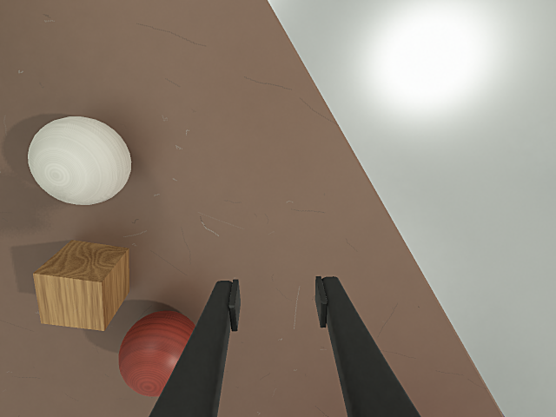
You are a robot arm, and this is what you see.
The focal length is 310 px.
The ball near (79,160) or the spot at (337,268): which one is farther away from the camera?
=> Of the ball near (79,160) and the spot at (337,268), the camera is farther from the spot at (337,268).
please estimate depth for the block near (82,285)
I need it in inches. A rough figure will do.
=> In this image, the depth of the block near (82,285) is roughly 9 inches.
camera to the spot at (513,285) distance pls
I need it in inches. A rough figure will do.
=> Looking through the camera, the spot at (513,285) is about 50 inches away.
Looking at this photo, what's the depth of the spot at (150,22) (inches)? A rough figure will do.
=> Relative to the camera, the spot at (150,22) sits at a depth of 8 inches.
